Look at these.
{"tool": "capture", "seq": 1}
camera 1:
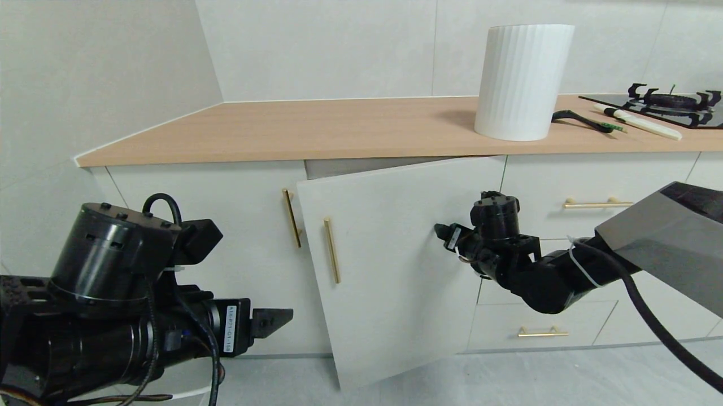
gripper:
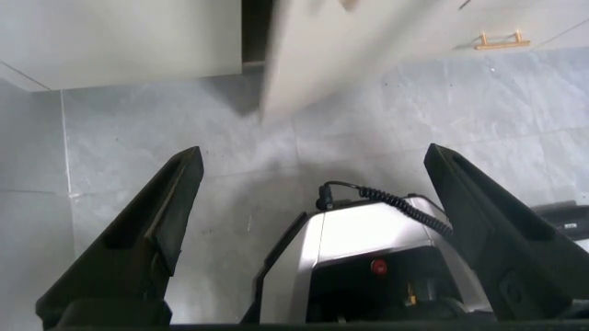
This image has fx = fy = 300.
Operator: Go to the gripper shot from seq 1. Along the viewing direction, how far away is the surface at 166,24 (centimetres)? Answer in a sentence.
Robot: Seen from the camera, the surface at 166,24 lies at a depth of 46.8cm.
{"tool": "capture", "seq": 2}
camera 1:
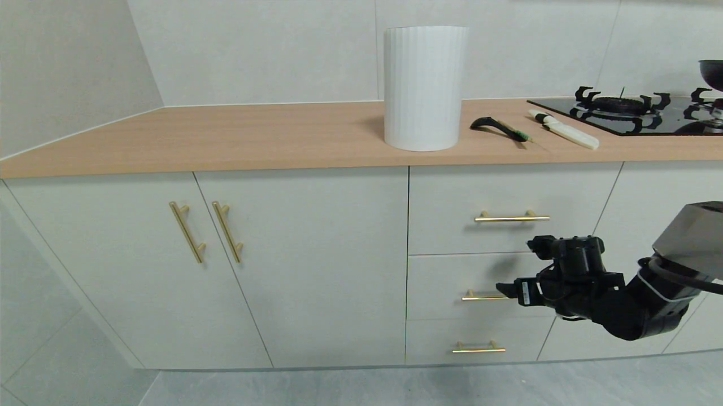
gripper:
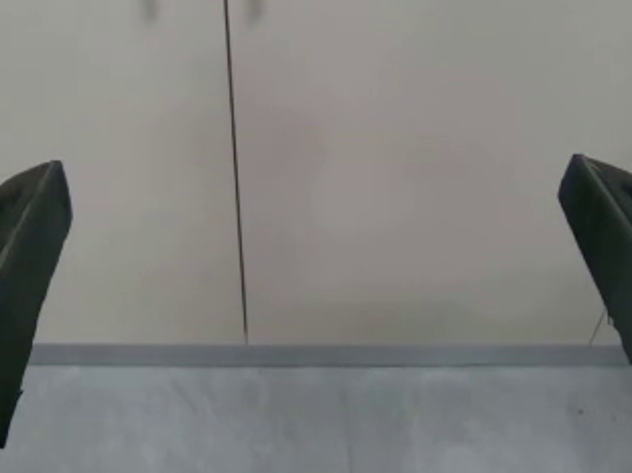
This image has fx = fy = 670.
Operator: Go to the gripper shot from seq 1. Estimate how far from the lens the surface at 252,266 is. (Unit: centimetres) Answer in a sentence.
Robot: Relative to the camera, the surface at 252,266 sits at a depth of 75.3cm.
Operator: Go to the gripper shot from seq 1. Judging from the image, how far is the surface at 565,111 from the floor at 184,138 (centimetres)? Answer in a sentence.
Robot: Taking depth into account, the surface at 565,111 and the floor at 184,138 are 123.5cm apart.
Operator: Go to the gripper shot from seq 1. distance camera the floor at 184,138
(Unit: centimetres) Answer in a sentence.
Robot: The range from the camera to the floor at 184,138 is 75.9cm.
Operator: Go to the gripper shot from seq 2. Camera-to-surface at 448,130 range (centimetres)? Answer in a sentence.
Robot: The surface at 448,130 sits 59.9cm from the camera.
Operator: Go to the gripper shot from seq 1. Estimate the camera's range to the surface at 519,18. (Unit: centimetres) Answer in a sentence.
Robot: The surface at 519,18 has a depth from the camera of 68.3cm.
